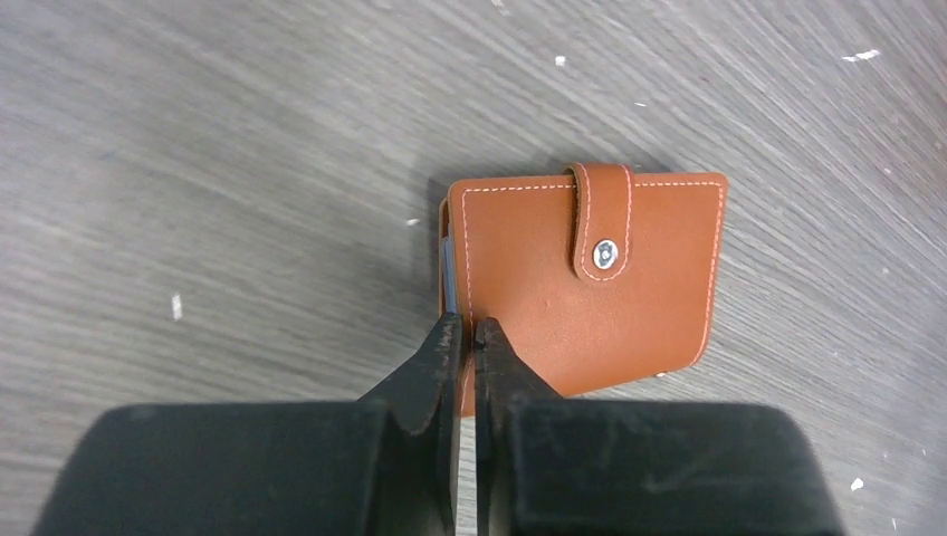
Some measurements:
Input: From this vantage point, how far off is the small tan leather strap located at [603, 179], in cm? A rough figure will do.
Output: Around 15 centimetres.
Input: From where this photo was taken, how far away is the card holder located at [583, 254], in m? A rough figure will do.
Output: Estimated at 0.15 metres.
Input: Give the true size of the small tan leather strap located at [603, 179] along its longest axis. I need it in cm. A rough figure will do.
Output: 4 centimetres end to end.
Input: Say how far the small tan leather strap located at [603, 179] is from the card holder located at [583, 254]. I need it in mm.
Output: Somewhere around 24 millimetres.
